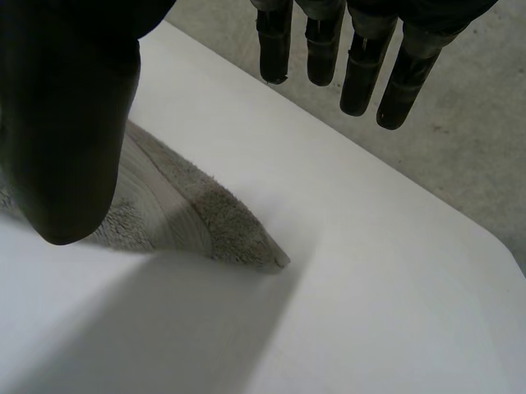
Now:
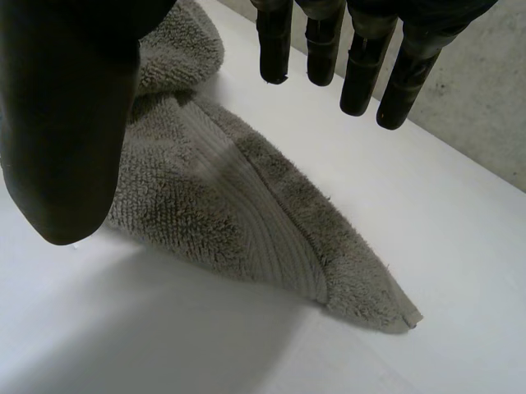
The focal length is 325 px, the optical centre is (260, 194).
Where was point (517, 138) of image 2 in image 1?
[399, 131]
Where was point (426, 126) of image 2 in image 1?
[327, 121]
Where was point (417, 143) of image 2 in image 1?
[316, 136]
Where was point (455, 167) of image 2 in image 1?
[349, 157]
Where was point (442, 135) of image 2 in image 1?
[341, 129]
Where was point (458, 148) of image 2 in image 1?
[355, 141]
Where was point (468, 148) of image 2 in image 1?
[362, 140]
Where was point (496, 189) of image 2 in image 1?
[383, 175]
